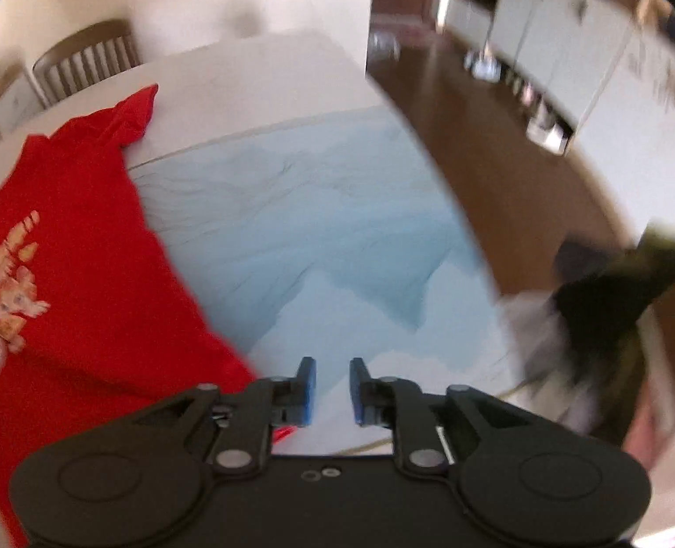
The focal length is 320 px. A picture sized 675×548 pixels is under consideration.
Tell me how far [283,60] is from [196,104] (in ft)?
0.47

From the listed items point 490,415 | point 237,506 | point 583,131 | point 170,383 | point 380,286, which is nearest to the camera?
point 237,506

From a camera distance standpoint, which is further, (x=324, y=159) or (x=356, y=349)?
(x=324, y=159)

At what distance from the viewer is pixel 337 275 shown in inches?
9.24

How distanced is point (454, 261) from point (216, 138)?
0.26m

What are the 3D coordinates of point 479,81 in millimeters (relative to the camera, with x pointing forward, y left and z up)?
(1658, -895, 1220)

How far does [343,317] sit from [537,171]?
1519 millimetres

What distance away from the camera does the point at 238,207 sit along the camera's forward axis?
0.867 ft

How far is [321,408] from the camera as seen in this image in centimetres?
19.1

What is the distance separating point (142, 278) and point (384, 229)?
0.634 feet

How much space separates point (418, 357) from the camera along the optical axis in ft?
0.68

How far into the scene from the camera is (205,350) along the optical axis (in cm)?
19.6

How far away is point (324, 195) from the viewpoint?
269 millimetres

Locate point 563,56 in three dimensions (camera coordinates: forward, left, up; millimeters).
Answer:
(1146, -1230, 1197)

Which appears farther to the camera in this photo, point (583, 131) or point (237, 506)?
point (583, 131)

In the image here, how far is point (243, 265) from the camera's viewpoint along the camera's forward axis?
0.777ft

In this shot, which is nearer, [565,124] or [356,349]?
[356,349]

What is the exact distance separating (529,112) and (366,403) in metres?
2.10

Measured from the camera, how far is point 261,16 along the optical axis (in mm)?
831

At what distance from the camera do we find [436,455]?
55 mm

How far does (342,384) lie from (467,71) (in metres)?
2.23

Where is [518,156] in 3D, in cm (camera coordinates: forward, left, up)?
(132.2, -86.9, 56.9)

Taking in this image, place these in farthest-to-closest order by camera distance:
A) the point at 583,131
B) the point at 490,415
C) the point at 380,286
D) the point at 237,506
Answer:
the point at 583,131
the point at 380,286
the point at 490,415
the point at 237,506
